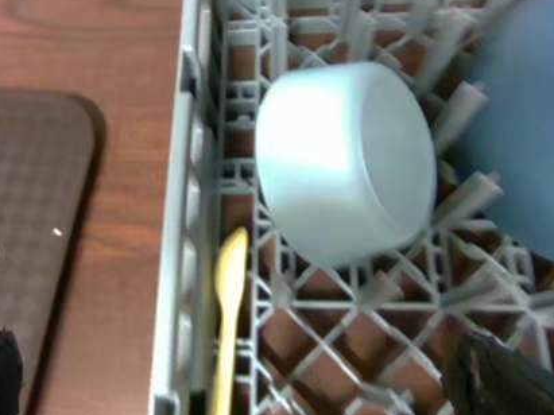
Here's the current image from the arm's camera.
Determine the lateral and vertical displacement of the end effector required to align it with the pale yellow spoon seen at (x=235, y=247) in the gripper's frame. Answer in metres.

0.003m right, 0.067m down

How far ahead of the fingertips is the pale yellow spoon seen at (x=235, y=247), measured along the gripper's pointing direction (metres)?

0.174m

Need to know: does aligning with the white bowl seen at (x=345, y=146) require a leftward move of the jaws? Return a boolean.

false

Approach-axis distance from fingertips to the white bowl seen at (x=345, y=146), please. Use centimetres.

12.2cm

